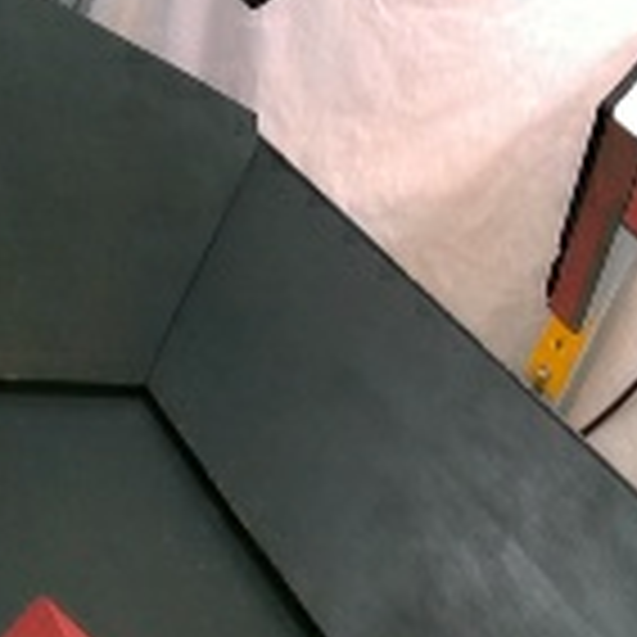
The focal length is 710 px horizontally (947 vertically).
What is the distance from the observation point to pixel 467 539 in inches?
18.03

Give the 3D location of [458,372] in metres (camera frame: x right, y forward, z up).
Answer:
(0.104, 0.523, -0.030)

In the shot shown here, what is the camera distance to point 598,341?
58.1cm

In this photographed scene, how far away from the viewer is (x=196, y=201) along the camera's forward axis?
0.60 meters

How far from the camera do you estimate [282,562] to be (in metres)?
0.46

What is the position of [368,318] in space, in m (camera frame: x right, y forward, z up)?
(0.039, 0.553, 0.000)

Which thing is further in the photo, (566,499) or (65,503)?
(566,499)

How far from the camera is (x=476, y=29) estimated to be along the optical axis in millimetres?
672

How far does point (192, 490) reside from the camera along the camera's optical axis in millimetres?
491

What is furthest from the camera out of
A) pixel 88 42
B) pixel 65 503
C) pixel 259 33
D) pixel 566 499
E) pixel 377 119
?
pixel 259 33

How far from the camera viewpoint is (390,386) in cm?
52.0

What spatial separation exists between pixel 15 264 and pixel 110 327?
0.08m

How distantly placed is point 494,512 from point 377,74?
38.3cm

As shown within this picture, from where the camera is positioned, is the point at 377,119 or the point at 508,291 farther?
the point at 377,119

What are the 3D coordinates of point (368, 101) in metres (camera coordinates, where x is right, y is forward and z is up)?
(0.051, 0.714, 0.167)

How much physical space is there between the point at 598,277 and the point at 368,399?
1.315 feet

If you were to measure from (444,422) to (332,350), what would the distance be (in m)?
0.10

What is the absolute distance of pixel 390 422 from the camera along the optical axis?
0.51 m

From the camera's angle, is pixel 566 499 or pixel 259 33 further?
pixel 259 33

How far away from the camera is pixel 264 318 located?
22.05 inches

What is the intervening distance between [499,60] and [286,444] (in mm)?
346

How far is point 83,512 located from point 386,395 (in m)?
0.21

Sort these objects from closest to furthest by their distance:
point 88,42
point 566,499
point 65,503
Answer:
point 65,503
point 566,499
point 88,42
